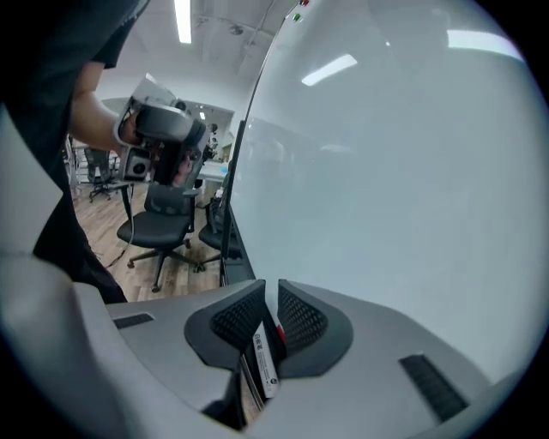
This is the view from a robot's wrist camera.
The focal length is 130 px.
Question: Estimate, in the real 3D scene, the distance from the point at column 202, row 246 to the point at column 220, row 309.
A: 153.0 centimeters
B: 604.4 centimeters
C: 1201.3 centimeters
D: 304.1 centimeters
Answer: A

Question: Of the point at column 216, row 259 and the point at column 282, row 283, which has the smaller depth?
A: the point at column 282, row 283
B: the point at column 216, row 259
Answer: A

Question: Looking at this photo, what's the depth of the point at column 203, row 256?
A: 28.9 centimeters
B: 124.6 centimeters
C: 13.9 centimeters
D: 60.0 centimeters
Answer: B

